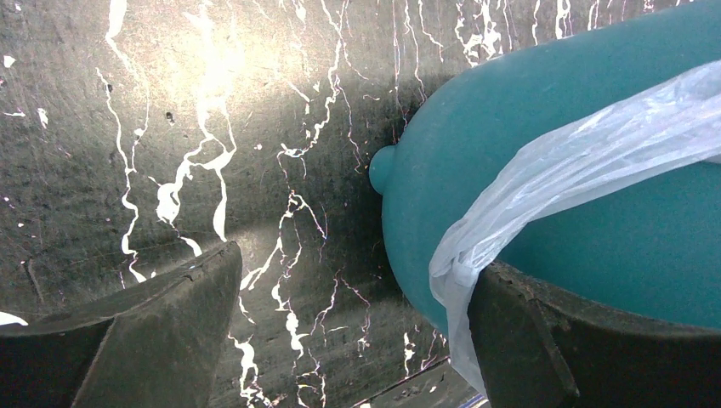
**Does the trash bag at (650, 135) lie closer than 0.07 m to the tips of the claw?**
no

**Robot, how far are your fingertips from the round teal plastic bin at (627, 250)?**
about 0.094 m

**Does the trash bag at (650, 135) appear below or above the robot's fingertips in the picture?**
above

